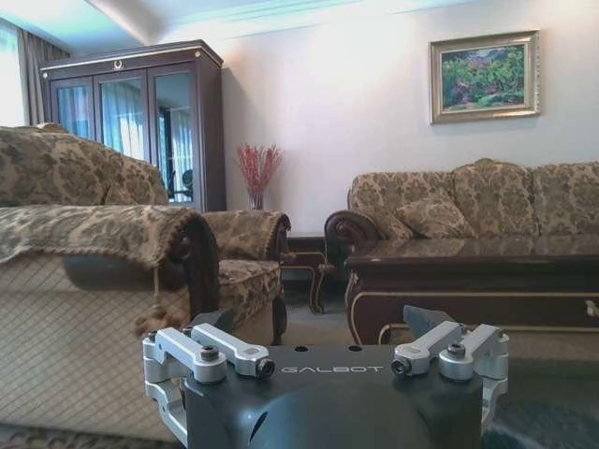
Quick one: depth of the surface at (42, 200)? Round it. The distance between the camera and the surface at (42, 200) comes out to 1.1m.
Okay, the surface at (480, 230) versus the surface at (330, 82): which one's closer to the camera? Out of the surface at (480, 230) and the surface at (330, 82), closest to the camera is the surface at (480, 230).
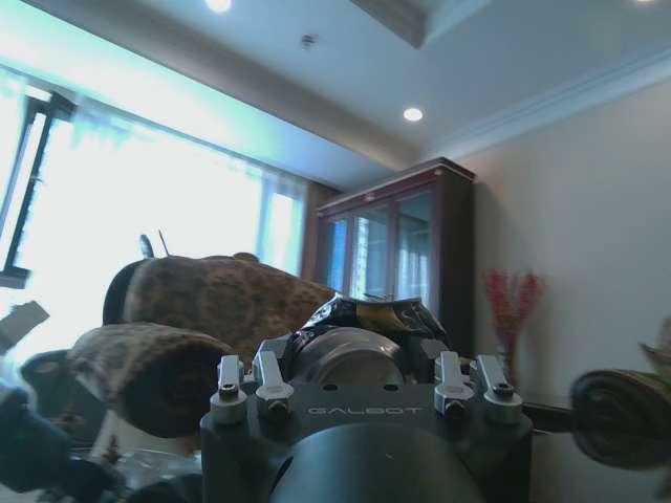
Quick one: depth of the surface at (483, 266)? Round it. The distance between the camera and the surface at (483, 266) comes out to 2.9m.
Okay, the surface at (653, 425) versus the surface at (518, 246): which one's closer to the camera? Out of the surface at (653, 425) and the surface at (518, 246), closest to the camera is the surface at (653, 425).
